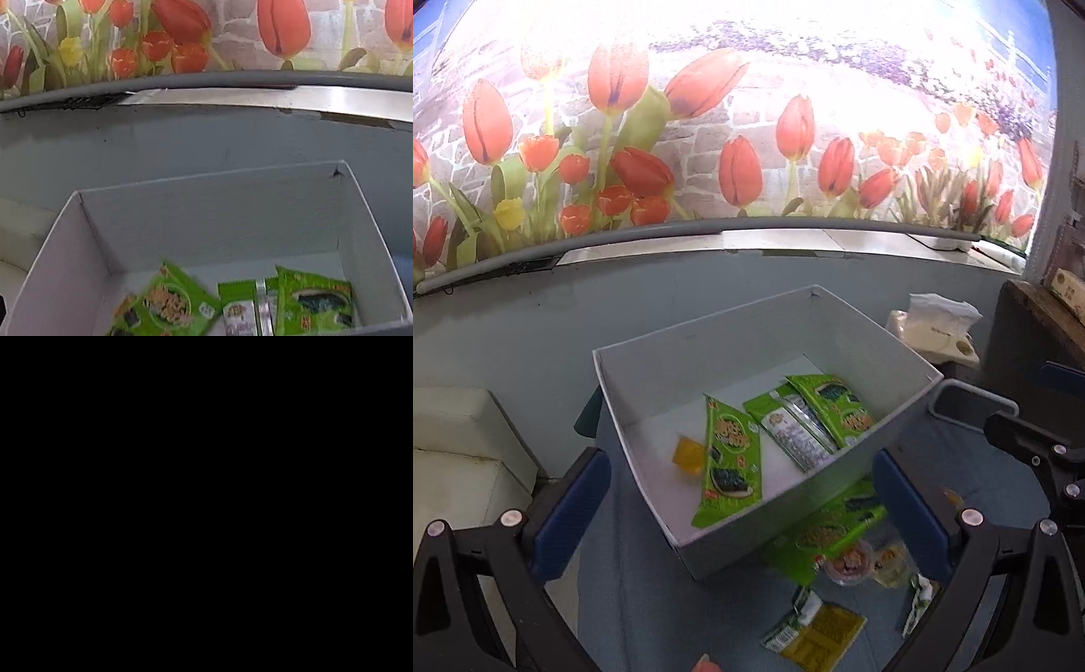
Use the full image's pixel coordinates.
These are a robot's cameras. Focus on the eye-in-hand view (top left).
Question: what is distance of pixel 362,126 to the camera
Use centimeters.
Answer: Roughly 43.7 centimeters from the viewpoint.

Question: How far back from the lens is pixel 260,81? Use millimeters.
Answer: Close to 449 millimeters.

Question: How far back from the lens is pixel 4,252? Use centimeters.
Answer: Approximately 94.0 centimeters.

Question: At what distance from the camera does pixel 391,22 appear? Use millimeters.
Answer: It's 357 millimeters away.

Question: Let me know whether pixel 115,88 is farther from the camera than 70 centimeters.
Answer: nope

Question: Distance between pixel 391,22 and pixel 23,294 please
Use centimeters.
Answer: ~43.6 centimeters

